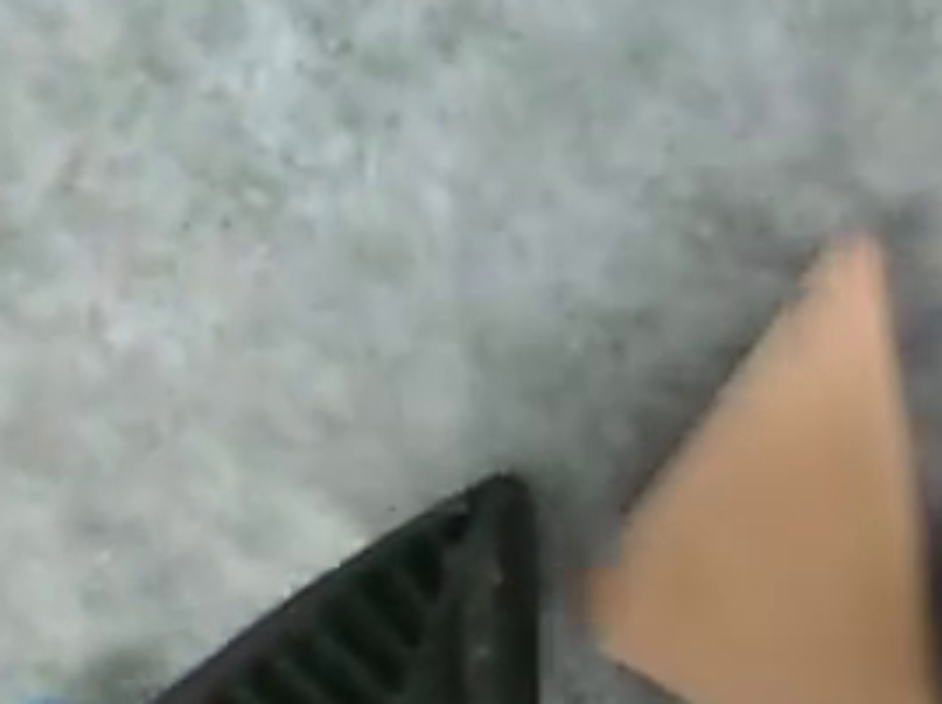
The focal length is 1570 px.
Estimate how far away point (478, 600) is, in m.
0.117
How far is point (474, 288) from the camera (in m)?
0.142
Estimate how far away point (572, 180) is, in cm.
14.0
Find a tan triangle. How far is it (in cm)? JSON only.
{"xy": [765, 586], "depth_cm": 13.3}
